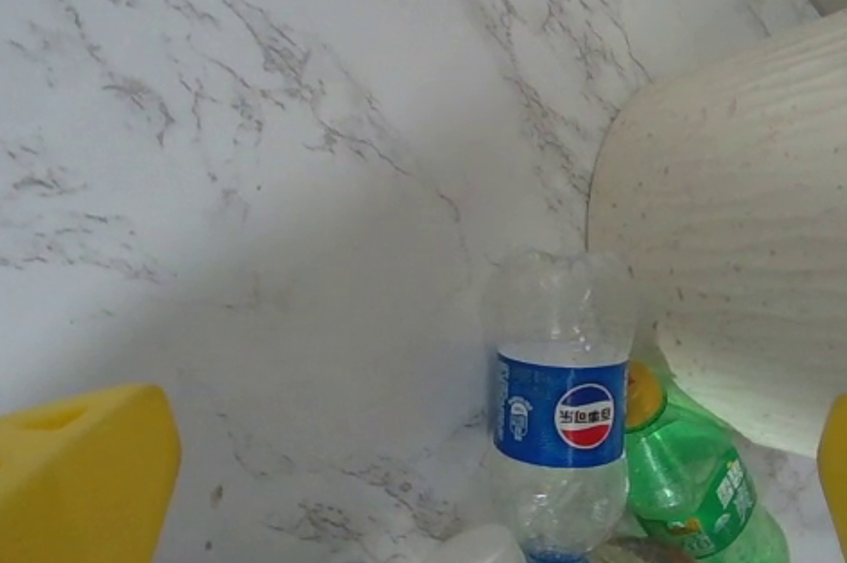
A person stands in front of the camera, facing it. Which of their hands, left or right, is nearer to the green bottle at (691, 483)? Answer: Left.
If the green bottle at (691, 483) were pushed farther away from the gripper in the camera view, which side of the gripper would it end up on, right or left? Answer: Right.
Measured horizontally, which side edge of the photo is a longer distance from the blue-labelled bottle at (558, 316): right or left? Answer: Left.
